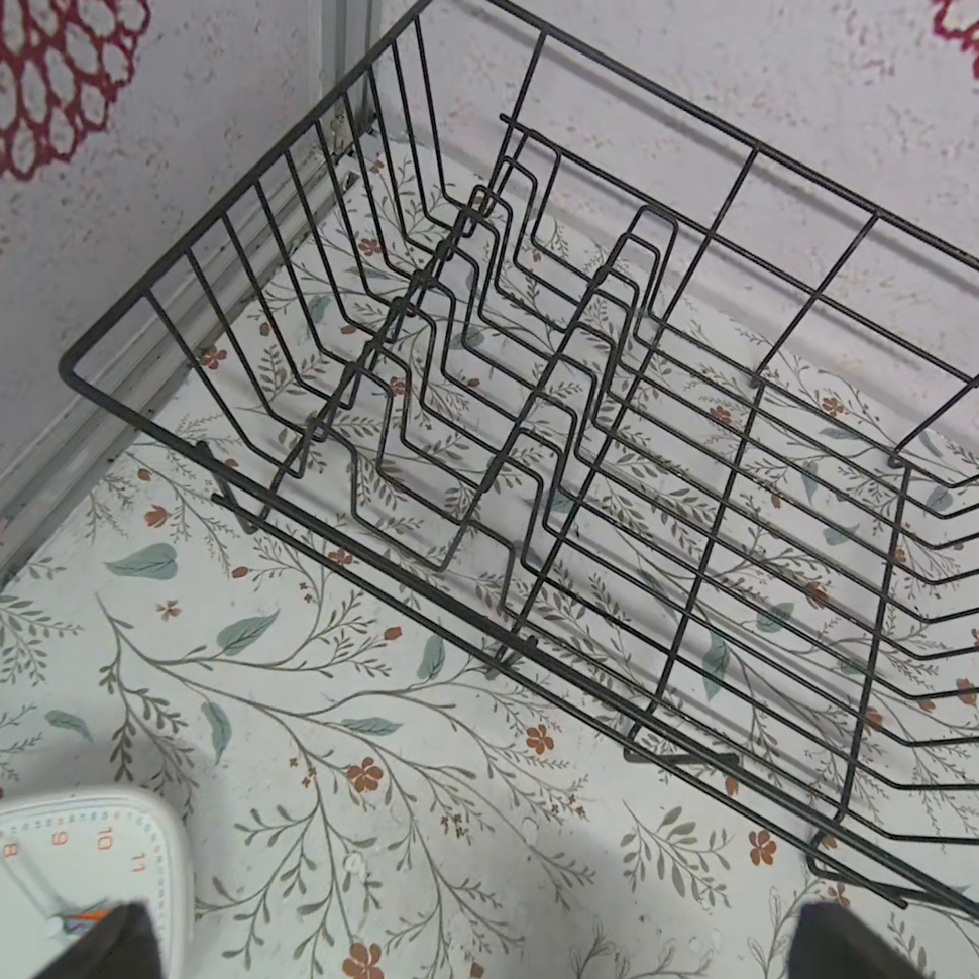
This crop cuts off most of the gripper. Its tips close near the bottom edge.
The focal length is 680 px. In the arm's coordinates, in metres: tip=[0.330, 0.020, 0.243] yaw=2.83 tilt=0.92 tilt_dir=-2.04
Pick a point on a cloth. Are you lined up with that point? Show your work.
Cloth: at (411, 754)
Spot straight below the gripper: (393, 910)
Offset right in the picture ≈ 0.005 m
Offset up in the picture ≈ 0.064 m
Picture right, in the arm's axes = (cos(yaw), sin(yaw)) = (cos(2.83), sin(2.83)) = (-0.952, 0.307)
Picture up, in the arm's axes = (-sin(yaw), cos(yaw)) = (-0.307, -0.952)
Move = offset right * picture right + offset up * picture up = 0.005 * (-0.952, 0.307) + 0.064 * (-0.307, -0.952) = (-0.024, -0.059) m
New position = tip + move = (0.330, 0.020) + (-0.024, -0.059) = (0.306, -0.039) m
Distance to move = sqrt((-0.024)^2 + (-0.059)^2) = 0.064 m
Lined up (within 0.02 m)? 0.064 >= 0.02, so no
